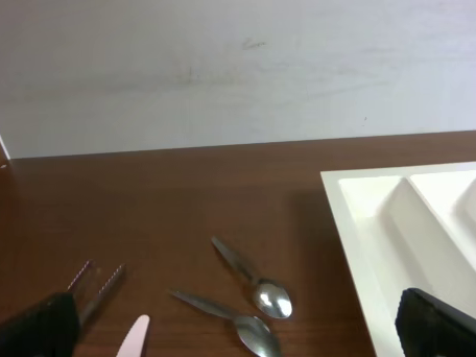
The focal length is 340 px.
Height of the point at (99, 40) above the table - 19.8 centimetres
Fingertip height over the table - 16.8 centimetres
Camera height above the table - 24.5 centimetres
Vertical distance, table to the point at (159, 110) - 7.4 centimetres
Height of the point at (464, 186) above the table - 3.2 centimetres
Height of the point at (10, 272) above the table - 0.0 centimetres
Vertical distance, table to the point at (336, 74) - 11.0 centimetres
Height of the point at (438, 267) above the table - 1.8 centimetres
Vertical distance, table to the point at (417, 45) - 14.4 centimetres
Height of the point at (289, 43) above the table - 16.4 centimetres
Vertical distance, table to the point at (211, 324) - 0.0 centimetres
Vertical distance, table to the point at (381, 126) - 1.6 centimetres
